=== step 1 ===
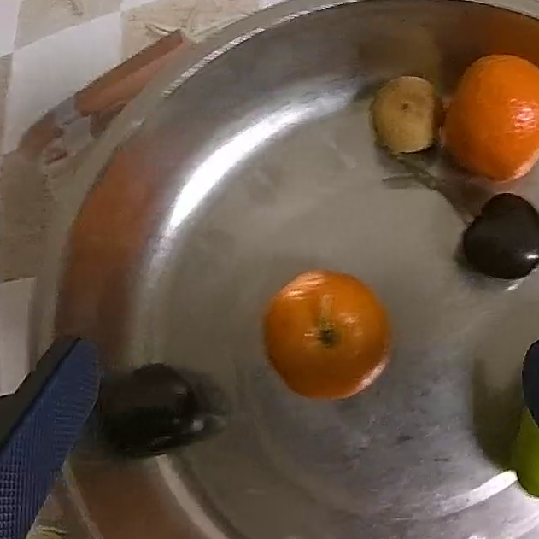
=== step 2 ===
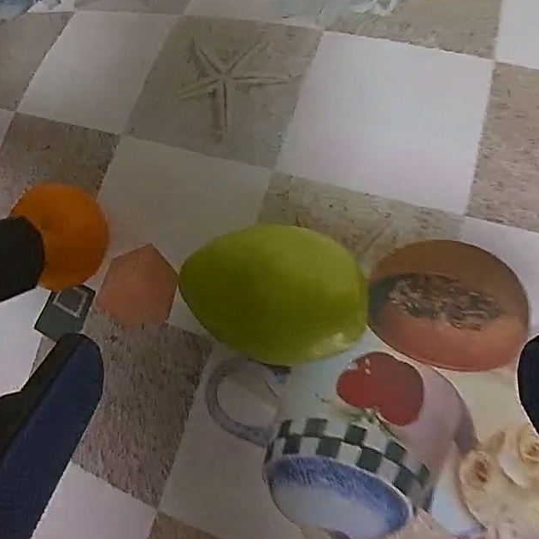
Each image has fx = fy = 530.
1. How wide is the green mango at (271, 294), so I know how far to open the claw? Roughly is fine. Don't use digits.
Five centimetres
